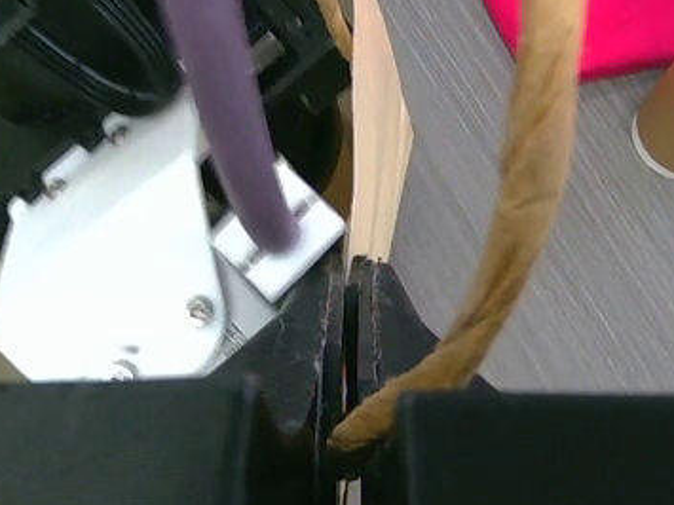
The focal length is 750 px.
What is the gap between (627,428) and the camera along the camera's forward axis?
3.4 cm

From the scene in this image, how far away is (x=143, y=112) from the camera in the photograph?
18.2cm

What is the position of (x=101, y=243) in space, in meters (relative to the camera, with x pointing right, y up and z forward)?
(-0.047, 0.002, 0.150)

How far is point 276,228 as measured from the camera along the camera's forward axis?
122mm

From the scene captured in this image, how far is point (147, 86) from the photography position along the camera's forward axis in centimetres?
18.1

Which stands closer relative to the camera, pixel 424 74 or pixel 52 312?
pixel 52 312

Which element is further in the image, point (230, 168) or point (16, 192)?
point (16, 192)

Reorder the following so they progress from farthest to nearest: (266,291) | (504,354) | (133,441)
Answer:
(504,354), (266,291), (133,441)

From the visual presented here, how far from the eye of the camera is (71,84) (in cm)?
17.9

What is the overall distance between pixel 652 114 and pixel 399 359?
0.428 meters

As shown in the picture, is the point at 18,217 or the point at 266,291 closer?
the point at 266,291

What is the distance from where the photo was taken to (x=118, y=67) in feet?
0.592

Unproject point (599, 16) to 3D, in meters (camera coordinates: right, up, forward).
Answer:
(0.177, 0.160, 0.483)

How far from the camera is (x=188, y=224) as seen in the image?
5.75 inches

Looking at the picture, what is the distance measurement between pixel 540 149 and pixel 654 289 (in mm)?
440

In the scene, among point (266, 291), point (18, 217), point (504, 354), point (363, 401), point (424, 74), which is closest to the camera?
point (363, 401)

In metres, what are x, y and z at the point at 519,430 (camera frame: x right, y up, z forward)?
(0.008, -0.008, 0.034)

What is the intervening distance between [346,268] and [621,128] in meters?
0.412

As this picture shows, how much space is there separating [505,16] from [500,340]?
0.218 metres

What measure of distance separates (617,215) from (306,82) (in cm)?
34.2

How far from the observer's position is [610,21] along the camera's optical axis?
48.3 centimetres

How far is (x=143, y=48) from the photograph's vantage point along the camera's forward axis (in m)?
0.180

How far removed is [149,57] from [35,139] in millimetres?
41
